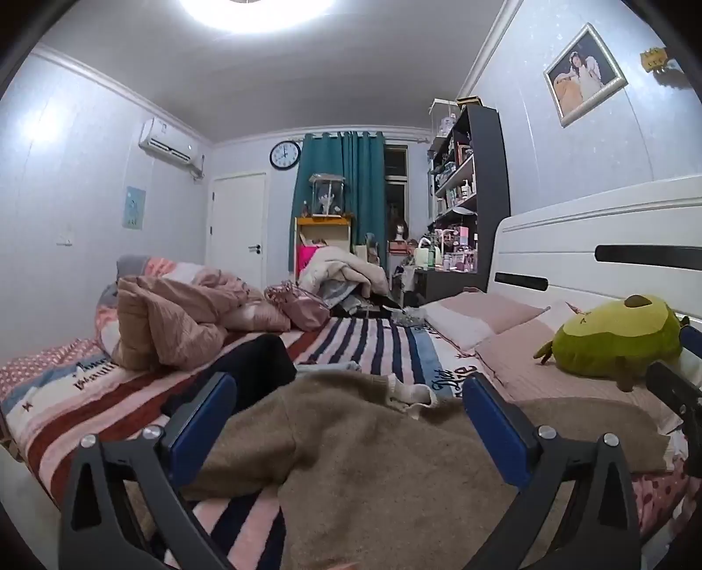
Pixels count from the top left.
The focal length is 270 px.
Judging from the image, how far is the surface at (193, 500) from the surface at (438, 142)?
I'd say 286 cm.
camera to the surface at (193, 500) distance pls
Roughly 24 cm.
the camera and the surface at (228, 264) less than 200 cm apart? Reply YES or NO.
NO
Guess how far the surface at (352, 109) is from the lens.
Around 259 cm.
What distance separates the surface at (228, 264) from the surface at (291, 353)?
About 292 cm apart.
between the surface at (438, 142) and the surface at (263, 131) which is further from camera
The surface at (263, 131), it's more distant.
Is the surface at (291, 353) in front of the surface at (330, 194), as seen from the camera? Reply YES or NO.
YES
